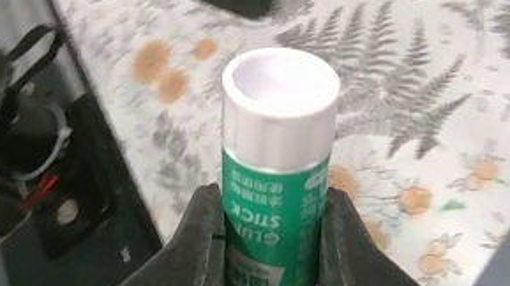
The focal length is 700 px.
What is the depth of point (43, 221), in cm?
54.8
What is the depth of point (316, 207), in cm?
12.2
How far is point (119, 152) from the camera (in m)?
0.54
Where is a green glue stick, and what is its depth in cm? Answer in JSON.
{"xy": [281, 147], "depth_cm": 11.0}
